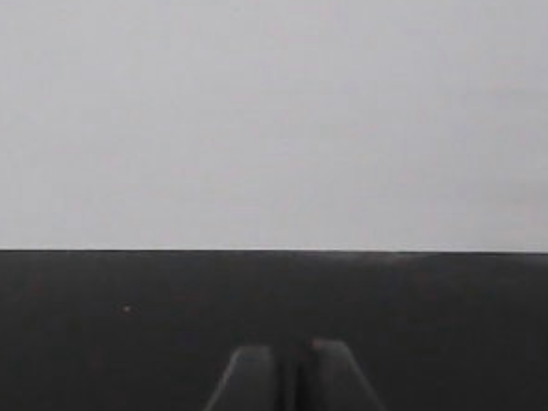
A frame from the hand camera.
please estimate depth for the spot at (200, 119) 36.6in
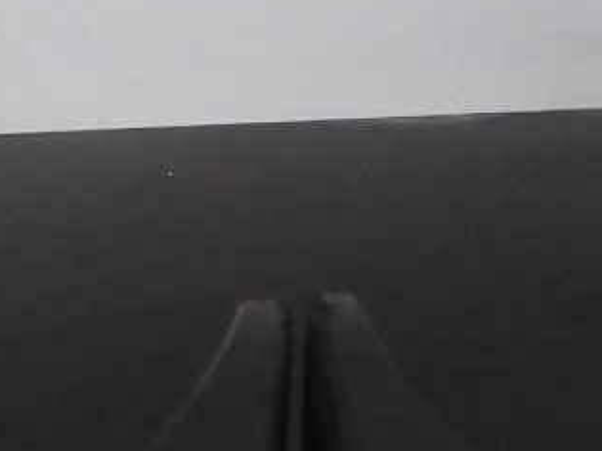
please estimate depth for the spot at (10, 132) 37.1in
